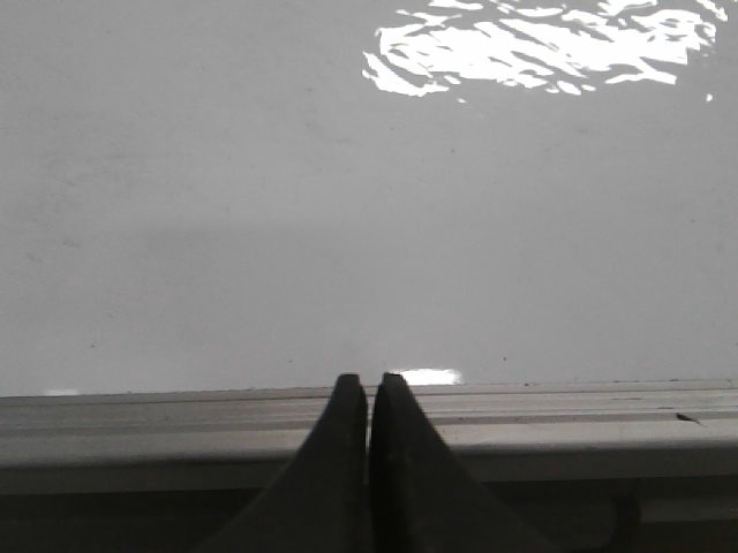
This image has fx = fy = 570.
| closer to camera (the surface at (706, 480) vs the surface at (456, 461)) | The surface at (456, 461) |
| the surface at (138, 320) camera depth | 17.1 centimetres |
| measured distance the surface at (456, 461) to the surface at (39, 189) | 15.5 centimetres |
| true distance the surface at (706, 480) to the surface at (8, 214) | 22.0 centimetres |
